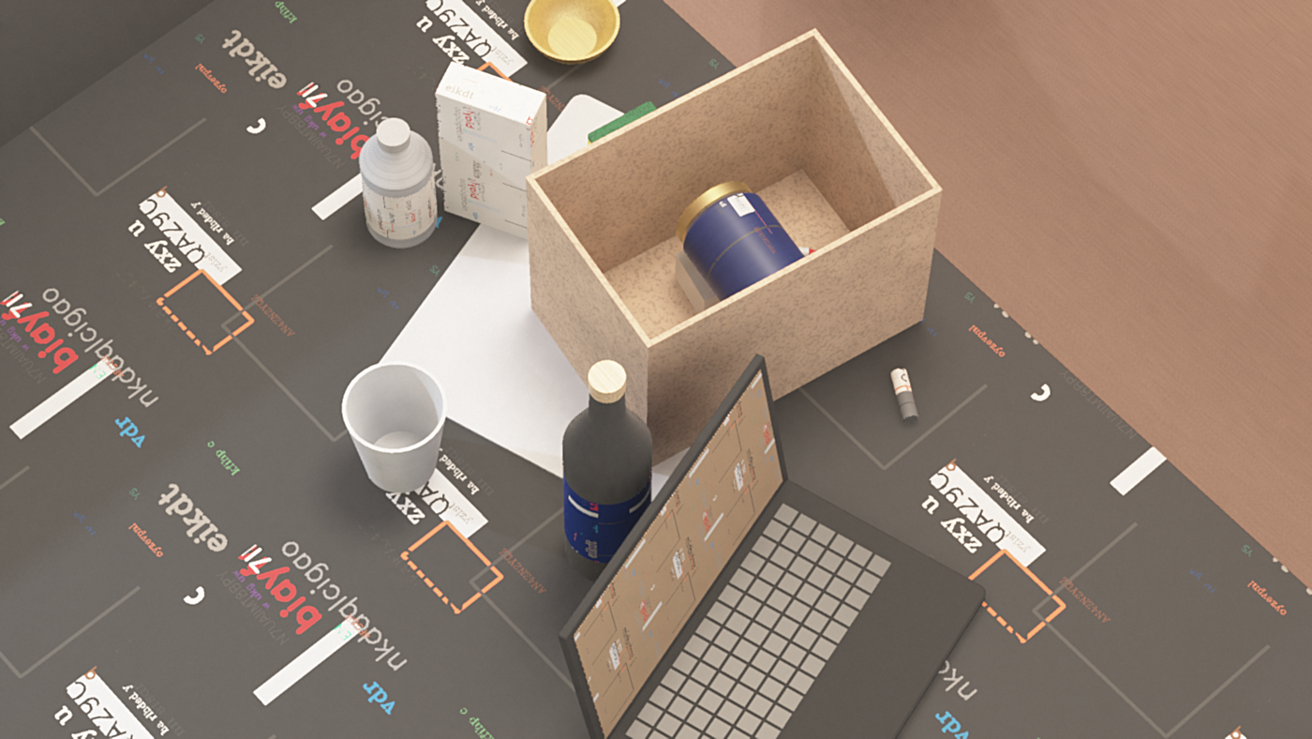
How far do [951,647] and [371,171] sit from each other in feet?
2.218

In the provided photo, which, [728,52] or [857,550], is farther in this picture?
[728,52]

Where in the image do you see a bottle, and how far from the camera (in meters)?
(398, 186), 3.114 meters

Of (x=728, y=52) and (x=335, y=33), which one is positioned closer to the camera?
(x=335, y=33)

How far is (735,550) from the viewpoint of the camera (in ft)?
9.931

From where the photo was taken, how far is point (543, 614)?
3.017 metres

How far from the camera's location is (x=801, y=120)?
3168 mm

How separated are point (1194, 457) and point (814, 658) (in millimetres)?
852

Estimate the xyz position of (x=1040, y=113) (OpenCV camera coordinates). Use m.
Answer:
(0.391, -0.261, 3.501)

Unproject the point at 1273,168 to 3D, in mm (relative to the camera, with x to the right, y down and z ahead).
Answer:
(577, -188, 3218)

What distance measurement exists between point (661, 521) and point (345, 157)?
59.0 cm

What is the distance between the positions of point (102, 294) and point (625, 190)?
49.9 cm

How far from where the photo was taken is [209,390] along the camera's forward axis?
123.03 inches

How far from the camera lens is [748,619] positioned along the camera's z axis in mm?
3003

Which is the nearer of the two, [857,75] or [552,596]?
[552,596]

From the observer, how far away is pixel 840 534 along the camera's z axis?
3046mm

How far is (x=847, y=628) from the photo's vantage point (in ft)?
9.841

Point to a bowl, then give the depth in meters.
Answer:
(572, 28), 3.323 meters

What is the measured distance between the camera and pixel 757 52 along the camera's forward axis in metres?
3.933
